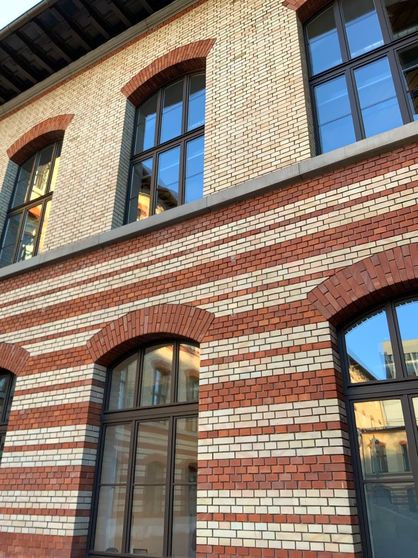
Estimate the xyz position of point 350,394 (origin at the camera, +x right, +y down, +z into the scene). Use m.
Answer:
(1.40, 1.19, 4.60)

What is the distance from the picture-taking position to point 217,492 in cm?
471

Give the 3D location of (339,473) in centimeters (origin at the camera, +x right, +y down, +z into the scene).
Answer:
(117, 178, 416)

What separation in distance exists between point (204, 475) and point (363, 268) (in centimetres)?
272

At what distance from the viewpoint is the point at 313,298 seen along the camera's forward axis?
4.92 m

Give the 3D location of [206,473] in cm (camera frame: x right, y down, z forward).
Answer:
(-1, 209, 488)

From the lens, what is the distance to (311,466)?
4.28 meters

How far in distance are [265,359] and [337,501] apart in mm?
1476

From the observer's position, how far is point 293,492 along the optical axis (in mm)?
4254

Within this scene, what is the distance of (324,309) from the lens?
4840 millimetres

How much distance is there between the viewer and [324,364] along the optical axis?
4.62 m

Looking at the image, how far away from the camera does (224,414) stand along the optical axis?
4.98 metres

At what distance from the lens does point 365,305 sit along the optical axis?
15.7ft

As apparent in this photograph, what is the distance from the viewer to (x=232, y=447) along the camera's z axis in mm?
4793
